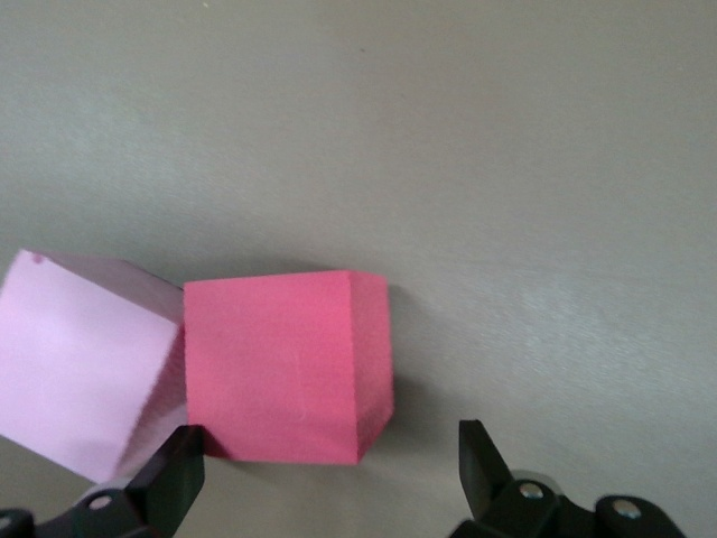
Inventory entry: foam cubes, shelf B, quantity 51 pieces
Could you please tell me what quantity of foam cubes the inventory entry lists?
The entry lists 51 pieces.
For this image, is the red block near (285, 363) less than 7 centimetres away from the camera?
no
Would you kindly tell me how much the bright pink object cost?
I'm sorry, but I can't tell its price from the photo.
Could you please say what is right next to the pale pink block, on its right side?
A bright pink block
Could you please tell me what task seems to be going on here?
Picking up or arranging blocks
